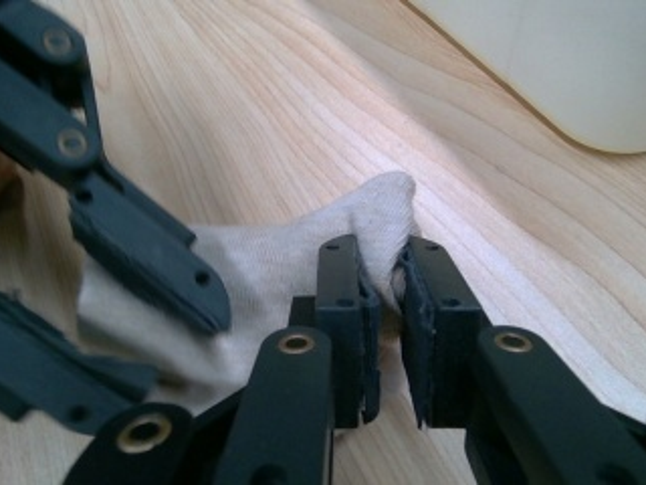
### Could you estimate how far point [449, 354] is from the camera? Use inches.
Approximately 2.8 in.

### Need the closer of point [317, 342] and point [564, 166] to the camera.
Point [317, 342].

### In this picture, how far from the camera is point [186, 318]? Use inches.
Approximately 3.3 in.

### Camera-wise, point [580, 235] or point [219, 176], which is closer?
Point [580, 235].

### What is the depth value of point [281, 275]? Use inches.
Approximately 3.8 in.

